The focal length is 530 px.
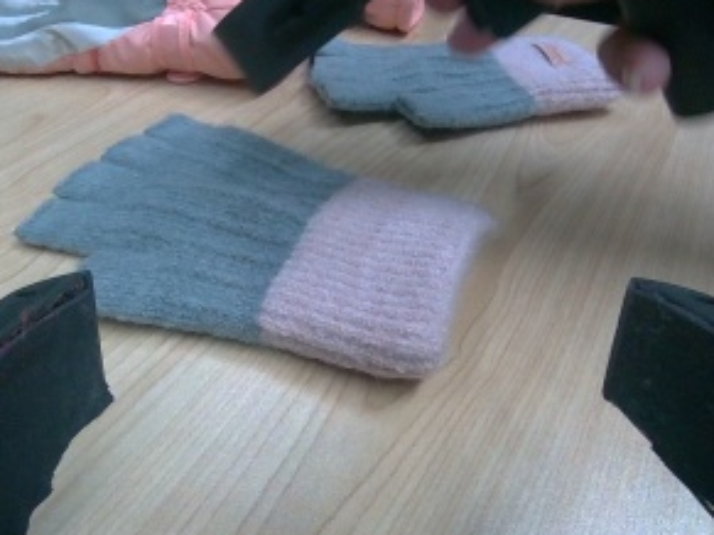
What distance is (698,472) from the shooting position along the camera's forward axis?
7.9 cm

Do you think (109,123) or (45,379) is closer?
(45,379)

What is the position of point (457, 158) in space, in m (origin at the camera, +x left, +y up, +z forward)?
(-0.045, 0.049, 0.248)

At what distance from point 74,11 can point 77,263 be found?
0.183 m

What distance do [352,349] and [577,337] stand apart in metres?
0.072

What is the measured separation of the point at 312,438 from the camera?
137mm

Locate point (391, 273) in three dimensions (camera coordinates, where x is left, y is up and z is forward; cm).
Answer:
(-1.0, -0.2, 16.1)

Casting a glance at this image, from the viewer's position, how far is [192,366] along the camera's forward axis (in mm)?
150

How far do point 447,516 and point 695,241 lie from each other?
15.2 cm

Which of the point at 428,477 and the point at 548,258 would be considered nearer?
the point at 428,477

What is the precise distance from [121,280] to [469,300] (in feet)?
0.372

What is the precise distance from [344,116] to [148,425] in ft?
0.616

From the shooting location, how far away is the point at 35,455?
65 mm

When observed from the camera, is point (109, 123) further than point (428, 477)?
Yes

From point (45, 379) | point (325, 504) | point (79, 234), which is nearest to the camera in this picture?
point (45, 379)

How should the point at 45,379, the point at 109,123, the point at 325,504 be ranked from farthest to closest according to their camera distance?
the point at 109,123, the point at 325,504, the point at 45,379

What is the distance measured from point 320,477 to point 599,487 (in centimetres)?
6.8

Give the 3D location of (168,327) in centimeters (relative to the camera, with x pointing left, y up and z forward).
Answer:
(5.9, -1.9, 16.0)

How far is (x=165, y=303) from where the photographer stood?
0.159m

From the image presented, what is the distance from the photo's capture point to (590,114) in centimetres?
28.9

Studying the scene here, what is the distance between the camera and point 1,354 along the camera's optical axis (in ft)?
0.190

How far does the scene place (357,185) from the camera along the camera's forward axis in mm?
200

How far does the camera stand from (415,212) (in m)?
0.183
